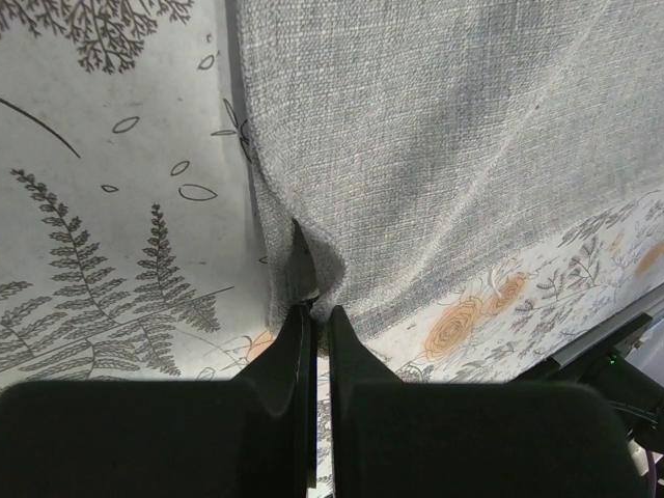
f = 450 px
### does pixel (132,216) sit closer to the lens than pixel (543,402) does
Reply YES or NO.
NO.

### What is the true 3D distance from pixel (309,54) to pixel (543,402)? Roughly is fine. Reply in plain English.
The estimated distance from pixel (543,402) to pixel (309,54) is 10 centimeters.

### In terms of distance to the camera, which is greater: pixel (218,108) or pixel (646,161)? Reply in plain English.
Seen from the camera, of pixel (218,108) and pixel (646,161) the further one is pixel (646,161).

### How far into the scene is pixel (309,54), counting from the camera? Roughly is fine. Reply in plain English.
Measured from the camera, pixel (309,54) is 11 centimeters away.

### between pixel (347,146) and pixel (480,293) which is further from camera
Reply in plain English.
Depth comparison of pixel (347,146) and pixel (480,293): the farther is pixel (480,293).

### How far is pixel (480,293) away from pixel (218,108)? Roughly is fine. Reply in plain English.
The distance of pixel (480,293) from pixel (218,108) is about 17 centimeters.

